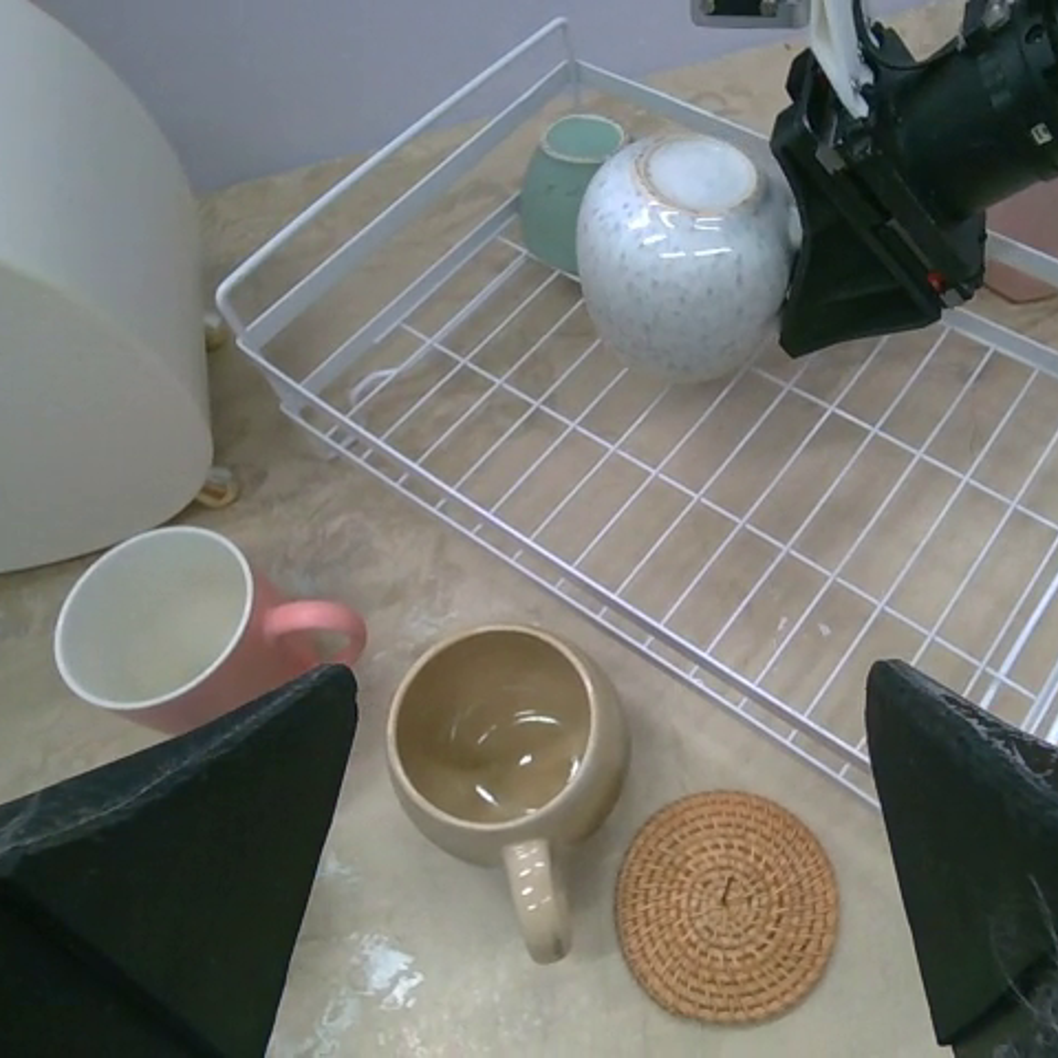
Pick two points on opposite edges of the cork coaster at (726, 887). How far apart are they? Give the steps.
Real size ≈ 9.8 cm
Edges: (616, 908), (836, 908)
Size in the image = 836 - 616 = 220 px
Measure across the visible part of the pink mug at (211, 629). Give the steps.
Real size ≈ 7.7 cm
Edges: (155, 729), (248, 564)
Size in the image = √((248 - 155)² + (729 - 564)²) = 189 px
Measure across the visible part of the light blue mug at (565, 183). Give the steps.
Real size ≈ 8.3 cm
Edges: (538, 256), (591, 115)
Size in the image = √((591 - 538)² + (256 - 115)²) = 151 px
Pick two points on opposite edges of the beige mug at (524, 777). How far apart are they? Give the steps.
Real size ≈ 8.8 cm
Edges: (443, 849), (616, 698)
Size in the image = √((616 - 443)² + (849 - 698)²) = 230 px
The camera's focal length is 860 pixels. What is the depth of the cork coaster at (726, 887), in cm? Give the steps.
Depth = focal length · real size / size in the image = 860 · 9.8 / 220 = 38.3 cm
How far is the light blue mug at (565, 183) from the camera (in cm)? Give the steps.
Depth = focal length · real size / size in the image = 860 · 8.3 / 151 = 47.3 cm
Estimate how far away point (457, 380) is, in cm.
53.1
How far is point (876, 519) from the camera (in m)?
0.47
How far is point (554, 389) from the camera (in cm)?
52.4
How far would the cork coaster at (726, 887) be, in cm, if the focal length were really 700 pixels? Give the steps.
Depth = focal length · real size / size in the image = 700 · 9.8 / 220 = 31.2 cm
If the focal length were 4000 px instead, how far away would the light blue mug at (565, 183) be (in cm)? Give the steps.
Depth = focal length · real size / size in the image = 4000 · 8.3 / 151 = 219.9 cm
